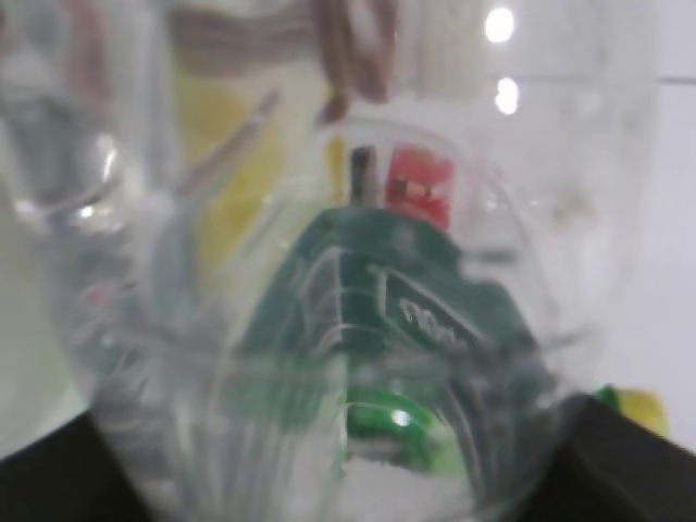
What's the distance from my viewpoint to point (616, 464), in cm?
6.5 cm.
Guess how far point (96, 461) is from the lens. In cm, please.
6.7 cm.
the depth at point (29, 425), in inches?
7.5 in.
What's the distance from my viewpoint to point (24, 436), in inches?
7.4 in.
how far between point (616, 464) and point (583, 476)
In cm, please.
0.6 cm.
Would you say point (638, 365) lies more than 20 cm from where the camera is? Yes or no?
Yes.
